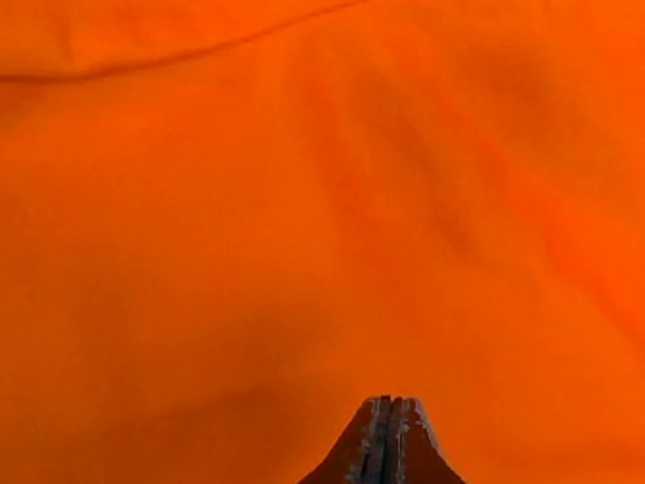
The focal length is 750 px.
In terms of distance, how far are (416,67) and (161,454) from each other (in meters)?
0.112

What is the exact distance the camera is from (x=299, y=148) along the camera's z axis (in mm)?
183

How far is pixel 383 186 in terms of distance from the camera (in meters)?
0.186

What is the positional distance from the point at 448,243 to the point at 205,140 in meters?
0.064

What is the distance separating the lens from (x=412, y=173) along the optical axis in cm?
18.8

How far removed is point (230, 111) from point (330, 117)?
0.077 ft

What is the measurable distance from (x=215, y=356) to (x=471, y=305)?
6.6 cm

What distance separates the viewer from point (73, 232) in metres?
0.172

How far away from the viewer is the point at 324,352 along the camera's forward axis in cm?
18.6

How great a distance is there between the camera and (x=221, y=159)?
17.9 centimetres

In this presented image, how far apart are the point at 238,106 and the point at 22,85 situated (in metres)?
0.045

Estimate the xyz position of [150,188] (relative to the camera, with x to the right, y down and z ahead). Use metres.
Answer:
(-0.038, -0.012, 0.176)

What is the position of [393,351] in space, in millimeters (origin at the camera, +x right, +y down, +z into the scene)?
(18, 28, 189)

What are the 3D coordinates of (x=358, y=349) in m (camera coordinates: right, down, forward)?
(0.009, 0.027, 0.188)

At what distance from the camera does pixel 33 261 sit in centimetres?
17.1

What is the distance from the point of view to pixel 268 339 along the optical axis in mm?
182

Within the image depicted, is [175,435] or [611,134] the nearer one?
[175,435]

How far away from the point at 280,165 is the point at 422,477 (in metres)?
0.099

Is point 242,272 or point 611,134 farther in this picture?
point 611,134

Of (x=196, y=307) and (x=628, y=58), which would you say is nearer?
(x=196, y=307)

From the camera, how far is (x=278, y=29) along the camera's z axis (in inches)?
7.27
